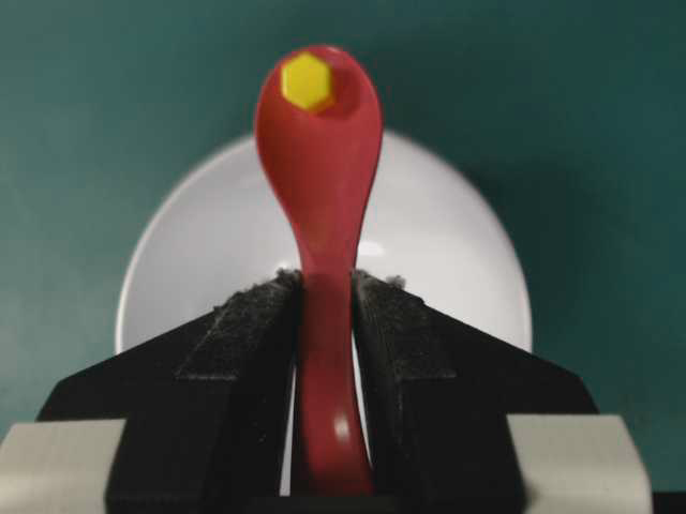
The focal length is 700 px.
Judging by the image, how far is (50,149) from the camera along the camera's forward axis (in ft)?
1.149

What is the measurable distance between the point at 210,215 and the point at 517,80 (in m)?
0.149

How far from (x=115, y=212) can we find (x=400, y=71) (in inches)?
6.02

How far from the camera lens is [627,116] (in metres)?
0.302

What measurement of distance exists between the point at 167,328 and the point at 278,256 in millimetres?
56

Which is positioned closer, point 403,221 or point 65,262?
point 403,221

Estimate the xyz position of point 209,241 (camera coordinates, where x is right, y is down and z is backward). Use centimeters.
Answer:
(-5.3, -1.1, -28.6)

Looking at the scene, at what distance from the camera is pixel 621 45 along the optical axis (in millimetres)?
306

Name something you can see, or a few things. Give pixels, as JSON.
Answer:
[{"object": "spoon", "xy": [319, 162]}, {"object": "yellow hexagonal prism block", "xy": [309, 82]}]

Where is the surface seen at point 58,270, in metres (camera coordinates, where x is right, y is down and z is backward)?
(-0.138, 0.002, -0.343)

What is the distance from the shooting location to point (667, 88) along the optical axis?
30.0 cm

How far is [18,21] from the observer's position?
360 mm

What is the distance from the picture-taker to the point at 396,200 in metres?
0.285

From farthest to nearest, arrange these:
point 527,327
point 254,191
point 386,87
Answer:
point 386,87 > point 254,191 > point 527,327

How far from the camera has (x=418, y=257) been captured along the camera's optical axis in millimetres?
287

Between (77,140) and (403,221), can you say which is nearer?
(403,221)

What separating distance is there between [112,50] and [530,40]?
20.3 cm

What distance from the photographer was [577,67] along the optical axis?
30.8cm
